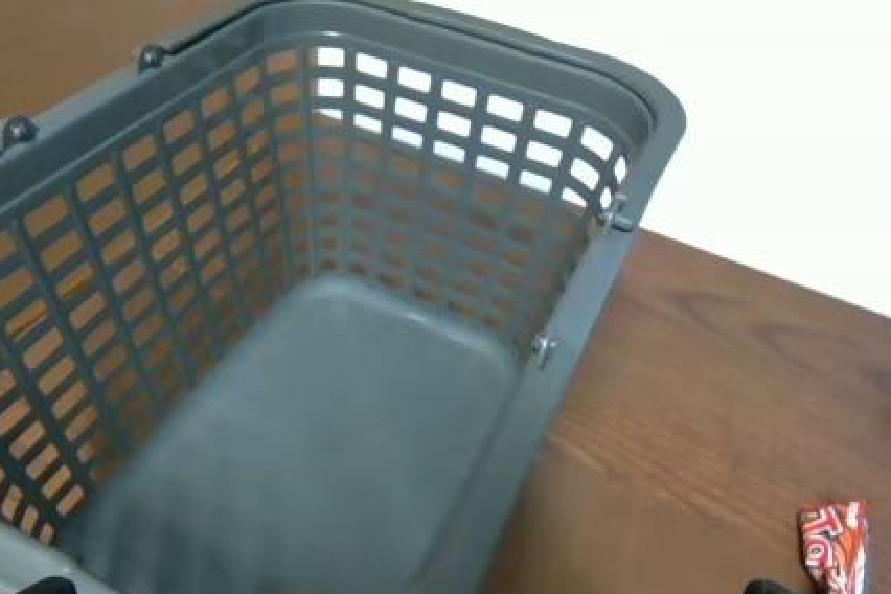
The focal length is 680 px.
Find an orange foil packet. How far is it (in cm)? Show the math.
Position in the image: (831, 523)
Opposite edges: (804, 563), (866, 563)
Size in pixels = 866 - 804 = 62 px
Physical size ≈ 4.3 cm
Depth = focal length · physical size / size in pixels = 680 · 4.3 / 62 = 47.2 cm
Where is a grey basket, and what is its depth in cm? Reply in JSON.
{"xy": [195, 323], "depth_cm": 52.0}
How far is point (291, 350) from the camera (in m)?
0.591
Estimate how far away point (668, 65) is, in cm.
65.4
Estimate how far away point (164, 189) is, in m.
0.441
